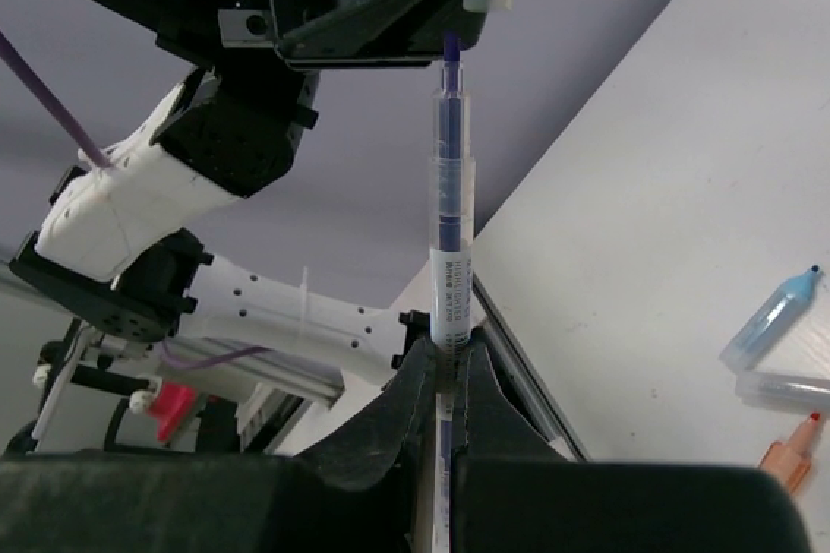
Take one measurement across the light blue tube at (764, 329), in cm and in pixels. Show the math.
Actual size ≈ 10.3 cm
Edge pixels: (729, 369), (818, 268)
Size in pixels = √((818 - 729)² + (369 - 268)²) = 135 px
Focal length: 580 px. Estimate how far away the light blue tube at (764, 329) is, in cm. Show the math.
Depth = focal length × actual size / size in pixels = 580 × 10.3 / 135 = 44.3 cm
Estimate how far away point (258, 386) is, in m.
1.177
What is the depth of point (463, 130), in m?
0.122
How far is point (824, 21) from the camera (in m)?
0.546
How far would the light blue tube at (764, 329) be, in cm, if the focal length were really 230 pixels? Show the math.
Depth = focal length × actual size / size in pixels = 230 × 10.3 / 135 = 17.5 cm
